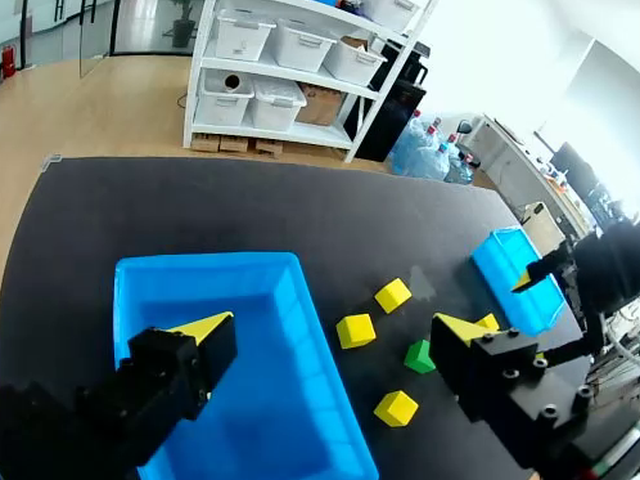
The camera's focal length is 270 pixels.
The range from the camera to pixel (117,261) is 24.6 cm.
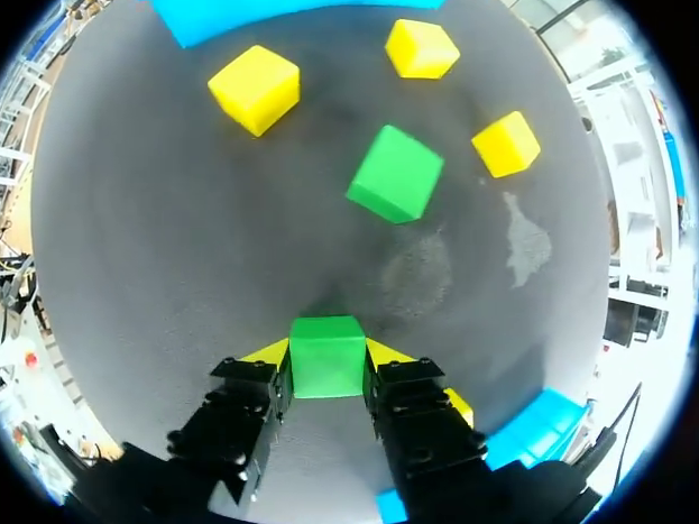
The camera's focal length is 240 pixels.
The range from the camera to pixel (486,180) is 12.1 cm.
